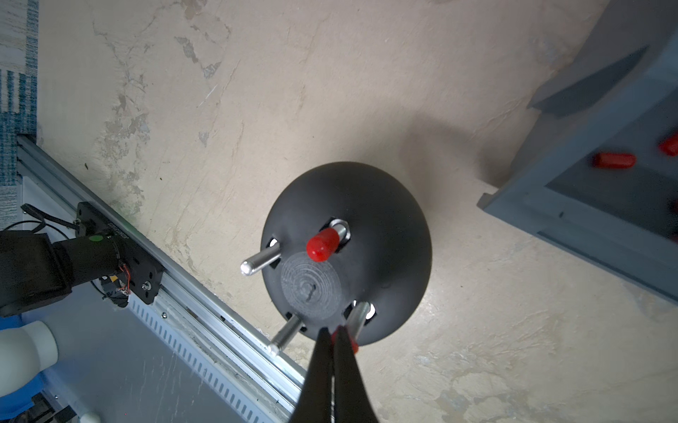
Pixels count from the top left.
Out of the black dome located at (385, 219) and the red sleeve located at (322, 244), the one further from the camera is the black dome.
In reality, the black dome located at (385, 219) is 102 mm wide.
